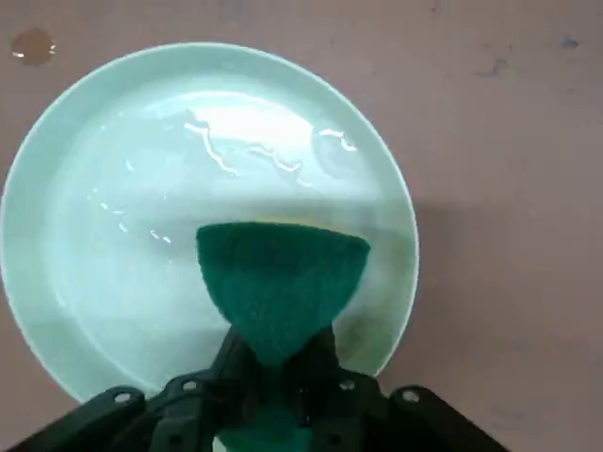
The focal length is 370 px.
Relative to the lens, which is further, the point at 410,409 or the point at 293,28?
the point at 293,28

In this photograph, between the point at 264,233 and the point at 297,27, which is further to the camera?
the point at 297,27

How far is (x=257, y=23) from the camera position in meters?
0.161

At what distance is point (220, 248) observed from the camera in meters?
0.128

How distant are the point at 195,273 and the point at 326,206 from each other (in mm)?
71

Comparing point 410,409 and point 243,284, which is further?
point 243,284

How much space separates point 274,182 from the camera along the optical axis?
0.169 meters

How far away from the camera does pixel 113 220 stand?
6.80 inches

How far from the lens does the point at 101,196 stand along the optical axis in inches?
6.71

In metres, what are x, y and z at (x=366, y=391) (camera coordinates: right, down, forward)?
(0.018, 0.045, 0.102)

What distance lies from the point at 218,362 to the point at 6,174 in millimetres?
147

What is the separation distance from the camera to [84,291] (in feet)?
0.580

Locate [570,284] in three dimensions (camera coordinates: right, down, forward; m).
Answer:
(0.132, 0.027, 0.179)

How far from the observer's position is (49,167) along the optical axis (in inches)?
6.34

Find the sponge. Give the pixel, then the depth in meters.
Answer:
(281,283), 0.124 meters

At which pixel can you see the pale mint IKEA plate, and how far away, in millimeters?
[114, 208], 172 millimeters

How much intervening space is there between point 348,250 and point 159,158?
99 mm

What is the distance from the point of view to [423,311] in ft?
0.598

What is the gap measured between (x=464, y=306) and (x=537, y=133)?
0.291 ft
